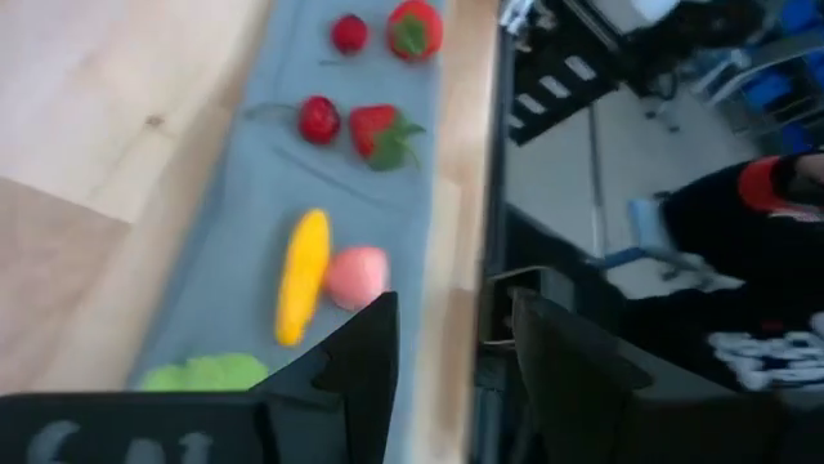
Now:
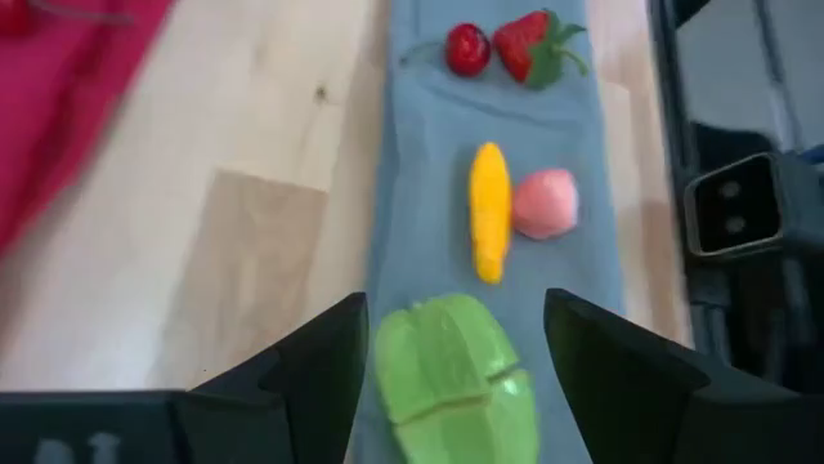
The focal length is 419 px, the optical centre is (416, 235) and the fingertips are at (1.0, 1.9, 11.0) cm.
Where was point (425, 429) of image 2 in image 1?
out of view
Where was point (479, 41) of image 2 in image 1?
[331, 116]
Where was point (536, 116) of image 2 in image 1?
[371, 195]
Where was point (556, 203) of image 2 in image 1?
[367, 278]
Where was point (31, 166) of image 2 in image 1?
out of view
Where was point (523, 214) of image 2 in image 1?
[335, 284]
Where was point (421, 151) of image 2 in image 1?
[247, 204]
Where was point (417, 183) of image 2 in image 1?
[234, 235]
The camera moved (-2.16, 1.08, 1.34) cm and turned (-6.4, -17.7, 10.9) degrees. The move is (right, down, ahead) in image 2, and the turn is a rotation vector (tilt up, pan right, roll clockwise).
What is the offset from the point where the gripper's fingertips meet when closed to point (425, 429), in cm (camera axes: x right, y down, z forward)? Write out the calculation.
Match in image 1: out of view, so can't triangulate
Depth ≈ 12.6 cm
Right of the camera = (x - centre x) * depth / focal length = (425 - 416) * 12.6 / 419 = 0.3 cm
Down from the camera = (y - centre y) * depth / focal length = (429 - 235) * 12.6 / 419 = 5.8 cm
From the fingertips = (right, down, depth) - fingertips = (0.3, 5.8, 12.6) - (1.0, 1.9, 11.0) = (-0.7, 3.9, 1.6) cm
Would the fingertips close on that exact spot? no
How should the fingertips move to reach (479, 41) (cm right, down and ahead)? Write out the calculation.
Match in image 1: (331, 116)
Lens distortion: small
Without the rotation = (331, 116) rotated by (6.4, 17.7, -10.9) degrees = (435, 73)
Parallax in x = 435 - 479 = -44 px
Pixels from centre = 435 - 416 = 19 px
Depth = (focal length * move right - pixels from centre * move ahead) / parallax = (419 * (-2.16) - 19 * 1.34) / (-44) = (-905.04 - 25.46) / (-44) = -930.5 / (-44) = 21.1 cm
Right of the camera = (x - centre x) * depth / focal length = (479 - 416) * 21.1 / 419 = 3.2 cm
Down from the camera = (y - centre y) * depth / focal length = (41 - 235) * 21.1 / 419 = -9.8 cm
From the fingertips = (right, down, depth) - fingertips = (3.2, -9.8, 21.1) - (1.0, 1.9, 11.0) = (2.2, -11.7, 10.1) cm
Would the fingertips close on that exact spot? no
